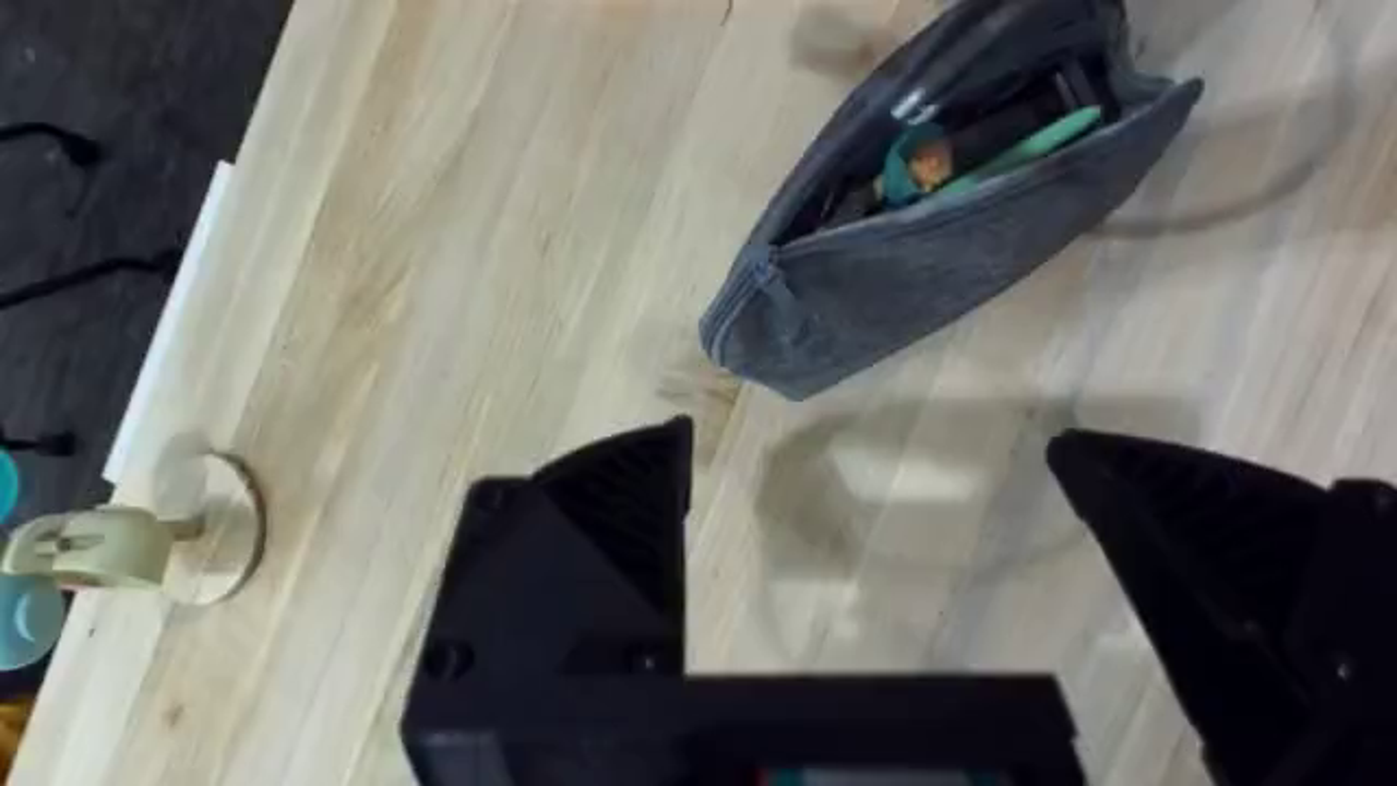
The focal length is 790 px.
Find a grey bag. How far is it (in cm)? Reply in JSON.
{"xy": [837, 293], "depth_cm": 35.4}
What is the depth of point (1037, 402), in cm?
38.5
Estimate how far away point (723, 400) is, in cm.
43.5
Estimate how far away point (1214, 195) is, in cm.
36.8
